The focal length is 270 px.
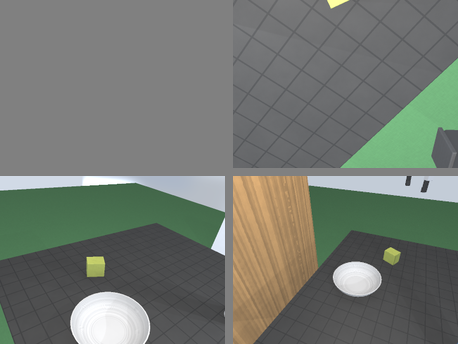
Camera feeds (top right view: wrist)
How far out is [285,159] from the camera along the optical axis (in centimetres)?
57.8

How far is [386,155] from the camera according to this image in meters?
1.626

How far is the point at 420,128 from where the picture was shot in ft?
5.046

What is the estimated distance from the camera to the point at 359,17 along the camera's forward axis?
0.437 metres

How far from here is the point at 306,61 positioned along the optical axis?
47.0 cm

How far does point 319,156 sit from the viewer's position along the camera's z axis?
578 millimetres

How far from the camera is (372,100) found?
0.515 m

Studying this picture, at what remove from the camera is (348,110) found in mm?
524

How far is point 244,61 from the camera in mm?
464
